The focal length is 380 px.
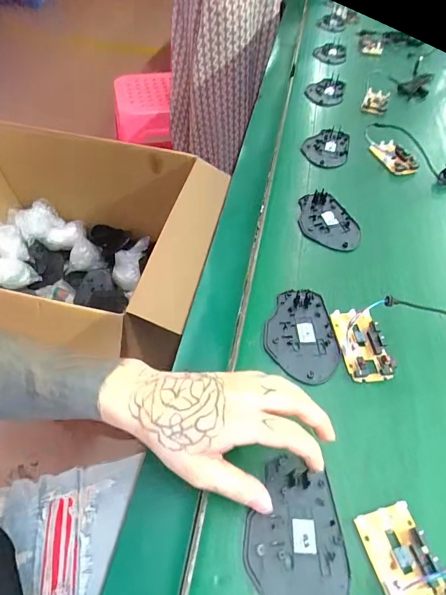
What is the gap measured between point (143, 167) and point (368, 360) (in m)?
0.583

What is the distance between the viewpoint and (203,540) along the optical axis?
0.278 m

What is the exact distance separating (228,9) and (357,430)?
3.788 ft

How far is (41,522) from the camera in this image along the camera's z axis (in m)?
0.400

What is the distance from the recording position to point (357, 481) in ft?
1.014

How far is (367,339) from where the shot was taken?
0.392 metres

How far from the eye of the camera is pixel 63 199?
2.927 ft

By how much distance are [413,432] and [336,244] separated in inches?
9.48

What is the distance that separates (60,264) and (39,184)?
0.683 feet

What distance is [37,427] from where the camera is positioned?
1.031m

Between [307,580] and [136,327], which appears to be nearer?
[307,580]

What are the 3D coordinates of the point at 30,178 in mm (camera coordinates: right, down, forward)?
(-440, -272, 860)

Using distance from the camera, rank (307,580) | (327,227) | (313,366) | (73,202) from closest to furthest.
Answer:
(307,580) < (313,366) < (327,227) < (73,202)

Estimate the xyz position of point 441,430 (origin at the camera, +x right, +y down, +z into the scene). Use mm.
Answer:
(201, 123, 345)

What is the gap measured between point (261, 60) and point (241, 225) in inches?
37.60

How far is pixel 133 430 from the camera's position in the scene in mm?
269

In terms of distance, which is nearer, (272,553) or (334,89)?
(272,553)

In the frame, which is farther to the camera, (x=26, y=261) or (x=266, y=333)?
(x=26, y=261)

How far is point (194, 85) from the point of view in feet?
3.688

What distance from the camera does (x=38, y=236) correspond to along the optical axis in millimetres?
916

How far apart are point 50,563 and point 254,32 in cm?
130.9

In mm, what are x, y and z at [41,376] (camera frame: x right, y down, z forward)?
(-140, 61, 289)

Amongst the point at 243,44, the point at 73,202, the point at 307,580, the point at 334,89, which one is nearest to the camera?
the point at 307,580
